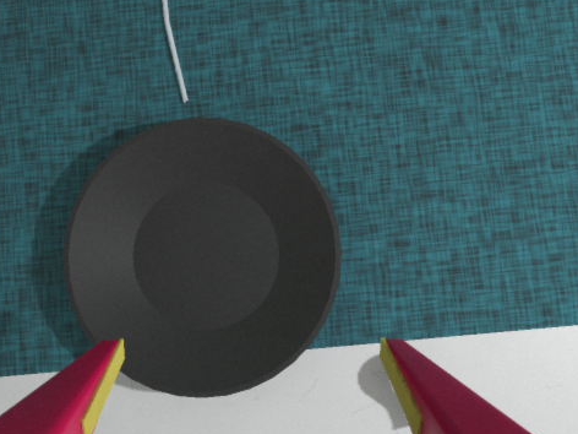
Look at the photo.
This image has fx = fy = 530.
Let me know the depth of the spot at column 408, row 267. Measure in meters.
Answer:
0.303 m
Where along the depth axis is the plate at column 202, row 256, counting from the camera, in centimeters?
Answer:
29.7 cm
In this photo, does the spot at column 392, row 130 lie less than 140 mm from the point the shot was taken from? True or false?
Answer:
false
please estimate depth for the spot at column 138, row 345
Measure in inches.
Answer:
11.1 in
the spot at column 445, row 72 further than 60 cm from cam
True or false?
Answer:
false
